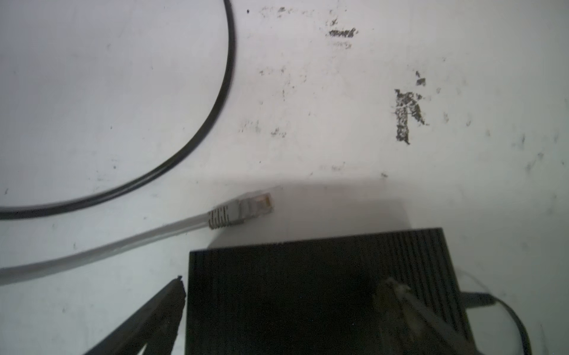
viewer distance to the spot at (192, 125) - 6.2 in.
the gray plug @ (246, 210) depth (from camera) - 5.2 in.
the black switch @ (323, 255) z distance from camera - 4.1 in.
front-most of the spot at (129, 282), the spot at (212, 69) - The spot at (129, 282).
